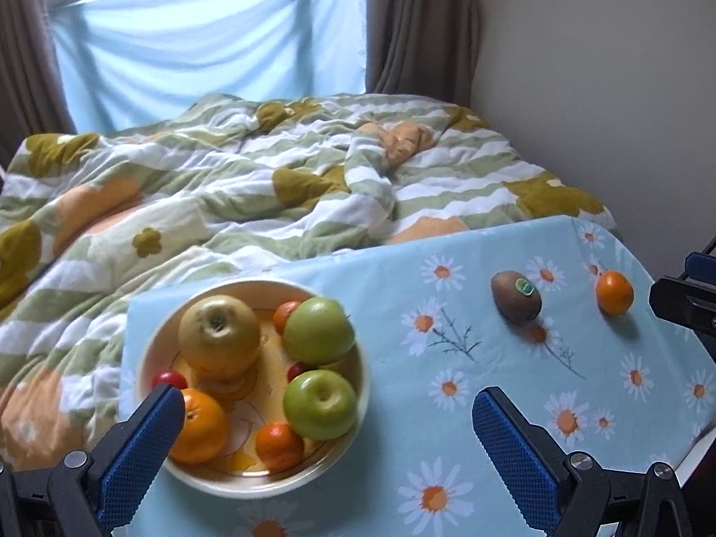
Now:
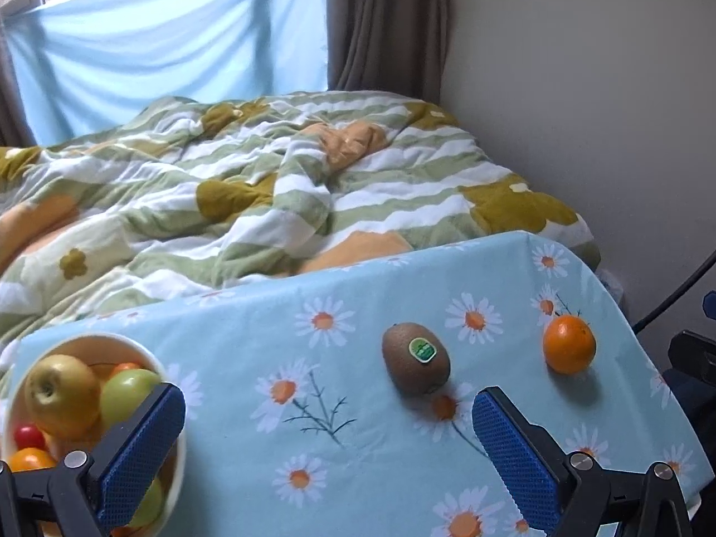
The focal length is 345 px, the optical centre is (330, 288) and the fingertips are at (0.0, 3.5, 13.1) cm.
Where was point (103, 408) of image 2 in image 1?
[280, 339]
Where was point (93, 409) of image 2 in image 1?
[256, 346]
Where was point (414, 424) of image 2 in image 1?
[521, 345]
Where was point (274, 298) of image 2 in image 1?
[399, 255]
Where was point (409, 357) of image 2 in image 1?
[516, 292]
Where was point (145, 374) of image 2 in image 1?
[330, 301]
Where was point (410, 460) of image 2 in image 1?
[523, 371]
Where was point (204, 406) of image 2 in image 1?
[360, 339]
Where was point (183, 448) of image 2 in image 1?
[365, 365]
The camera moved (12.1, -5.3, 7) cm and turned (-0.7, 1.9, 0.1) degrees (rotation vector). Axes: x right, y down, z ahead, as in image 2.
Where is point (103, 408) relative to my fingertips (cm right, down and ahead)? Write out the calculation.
In image 1: (280, 339)
Lens distortion: too large to triangulate
Depth by eye ≈ 18.7 cm
Right of the camera ≈ -15.5 cm
Down from the camera ≈ 8.2 cm
From the fingertips = (right, down, depth) − fingertips = (-15.5, 8.2, 18.7) − (0.0, 3.5, 13.1) = (-15.5, 4.7, 5.6) cm
If I closed now, would that point be between the fingertips? no
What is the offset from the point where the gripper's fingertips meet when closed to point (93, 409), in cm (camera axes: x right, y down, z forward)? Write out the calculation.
In image 1: (256, 346)
Lens distortion: too large to triangulate
Depth by eye ≈ 21.7 cm
Right of the camera ≈ -19.2 cm
Down from the camera ≈ 9.8 cm
From the fingertips = (right, down, depth) − fingertips = (-19.2, 9.8, 21.7) − (0.0, 3.5, 13.1) = (-19.2, 6.3, 8.6) cm
If I closed now, would that point be between the fingertips? no
